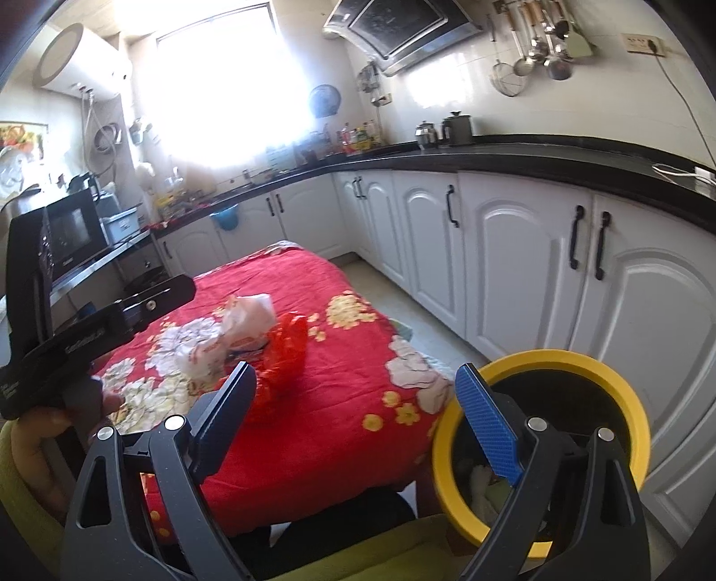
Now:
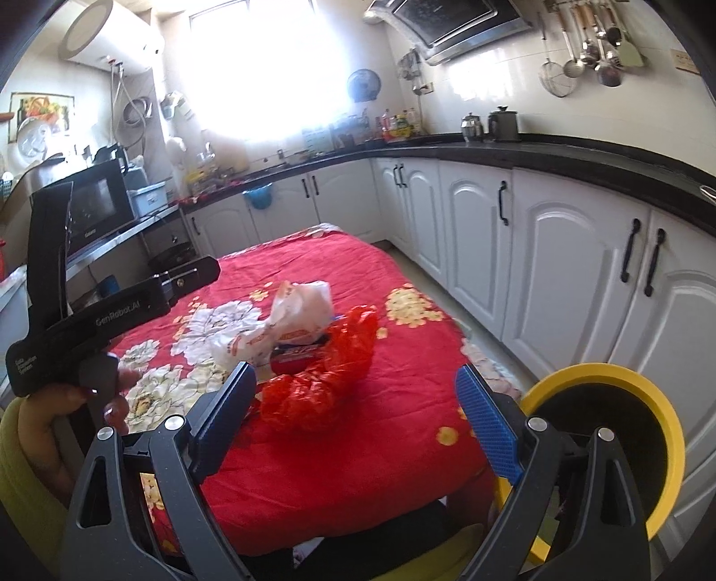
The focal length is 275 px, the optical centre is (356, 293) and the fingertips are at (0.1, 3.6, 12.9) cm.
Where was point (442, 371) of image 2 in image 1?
[370, 366]
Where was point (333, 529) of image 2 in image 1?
[279, 509]
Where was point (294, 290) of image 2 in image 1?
[239, 303]
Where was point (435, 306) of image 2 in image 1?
[370, 309]
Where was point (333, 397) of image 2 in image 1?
[270, 391]
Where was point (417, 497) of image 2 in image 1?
[351, 480]
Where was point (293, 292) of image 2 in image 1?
[238, 304]
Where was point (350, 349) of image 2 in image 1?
[284, 349]
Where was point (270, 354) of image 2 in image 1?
[224, 360]
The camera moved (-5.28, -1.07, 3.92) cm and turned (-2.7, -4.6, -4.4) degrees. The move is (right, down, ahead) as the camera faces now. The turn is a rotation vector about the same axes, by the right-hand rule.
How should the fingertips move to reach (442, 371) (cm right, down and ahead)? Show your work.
Match in image 1: (370, 366)
Lens distortion: too large to triangulate
Estimated depth ~ 25.9 cm
Right of the camera ~ 8.7 cm
Down from the camera ~ 7.8 cm
From the fingertips = (right, down, depth) - fingertips = (8.7, 7.8, 25.9) - (0.1, 3.6, 12.9) = (8.6, 4.2, 13.0) cm
Between the fingers? no
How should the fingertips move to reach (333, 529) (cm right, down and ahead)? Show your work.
Match in image 1: (279, 509)
Lens distortion: too large to triangulate
Estimated depth ~ 17.0 cm
Right of the camera ~ -1.9 cm
Down from the camera ~ 20.2 cm
From the fingertips = (right, down, depth) - fingertips = (-1.9, 20.2, 17.0) - (0.1, 3.6, 12.9) = (-2.0, 16.6, 4.1) cm
Between the fingers? no
